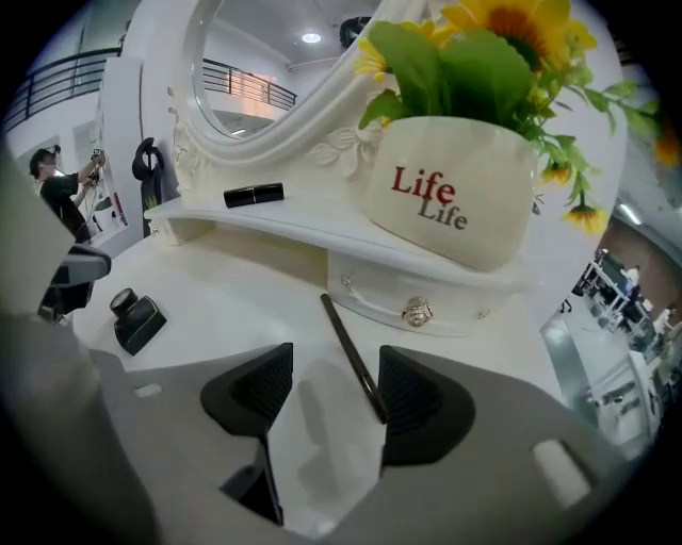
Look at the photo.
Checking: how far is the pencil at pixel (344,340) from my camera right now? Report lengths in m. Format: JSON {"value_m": 0.138}
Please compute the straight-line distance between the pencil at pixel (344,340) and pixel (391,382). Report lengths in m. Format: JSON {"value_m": 0.068}
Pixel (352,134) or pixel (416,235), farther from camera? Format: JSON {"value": "pixel (352,134)"}
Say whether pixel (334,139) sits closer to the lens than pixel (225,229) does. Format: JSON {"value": true}
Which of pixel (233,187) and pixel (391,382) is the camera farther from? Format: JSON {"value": "pixel (233,187)"}
